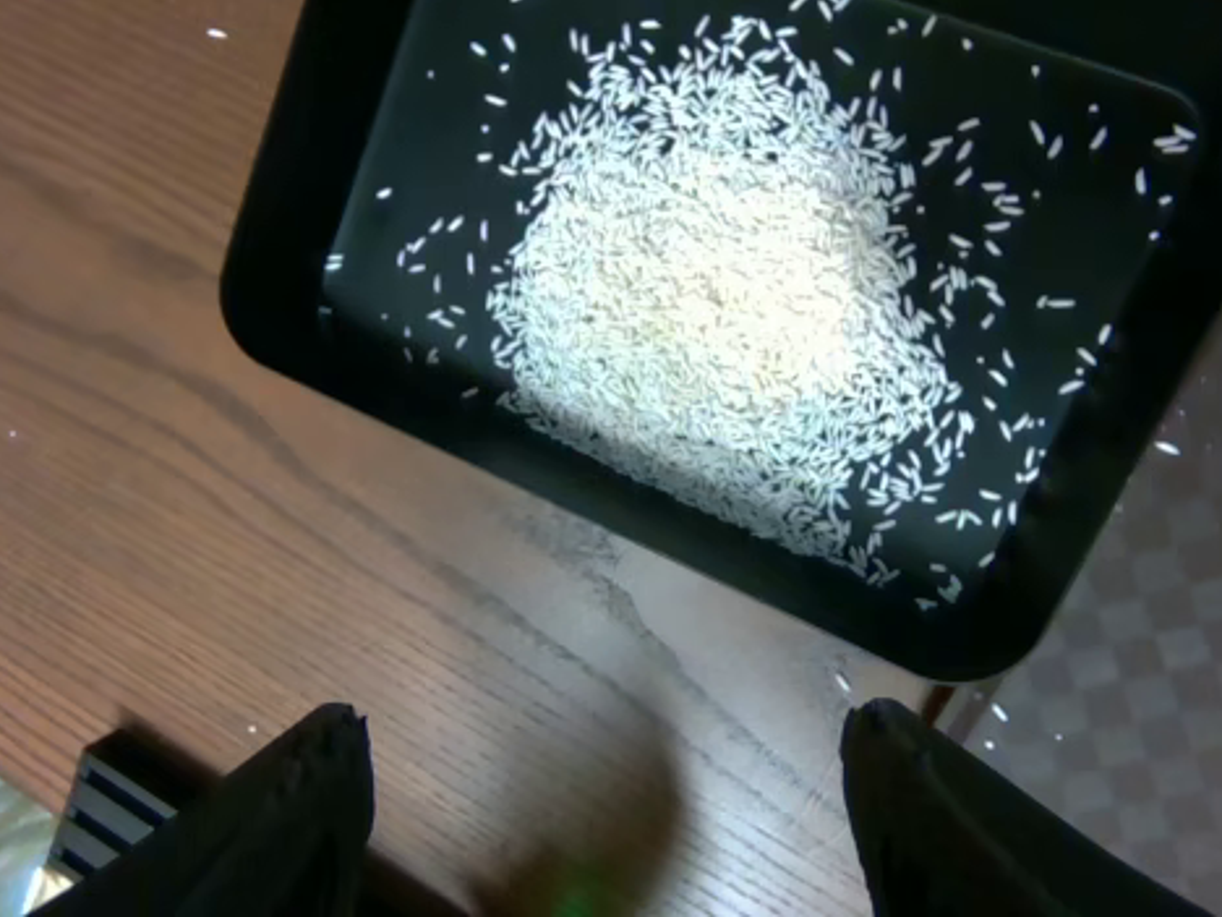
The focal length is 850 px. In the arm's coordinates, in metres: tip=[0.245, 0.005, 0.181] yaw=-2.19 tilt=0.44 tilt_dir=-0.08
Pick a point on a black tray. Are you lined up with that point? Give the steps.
Black tray: pixel (1142, 56)
Spot straight below the gripper: (731, 504)
Error right in the picture ≈ 0.112 m
Error up in the picture ≈ 0.131 m
Picture right, in the arm's axes = (cos(yaw), sin(yaw)) = (cos(-2.19), sin(-2.19)) = (-0.580, -0.814)
Picture up, in the arm's axes = (-sin(yaw), cos(yaw)) = (0.814, -0.580)
Move = error right × picture right + error up × picture up = 0.112 × (-0.580, -0.814) + 0.131 × (0.814, -0.580) = (0.042, -0.167) m
Target = tip + move = (0.245, 0.005) + (0.042, -0.167) = (0.287, -0.162) m
Length of the move = √(0.042² + (-0.167)²) = 0.172 m
Lined up (within 0.02 m)? 0.172 ≥ 0.02, so no
